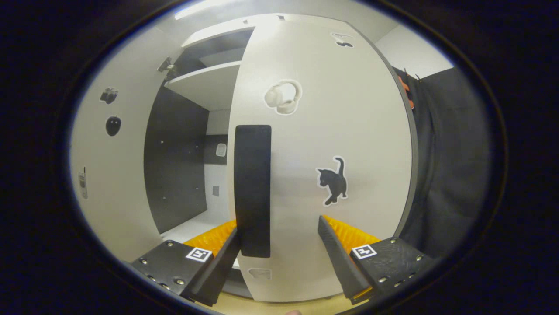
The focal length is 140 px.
The additional distance from the camera to point (185, 149), beyond point (354, 125), is 20.9 centimeters.
The additional distance from the camera to point (182, 152), beyond point (300, 111), is 19.2 centimeters.
The additional distance from the camera to point (173, 103), beyond point (378, 182), is 11.9 centimeters.
The black cat sticker located at (334, 180) sits 14.4 centimeters from the camera.
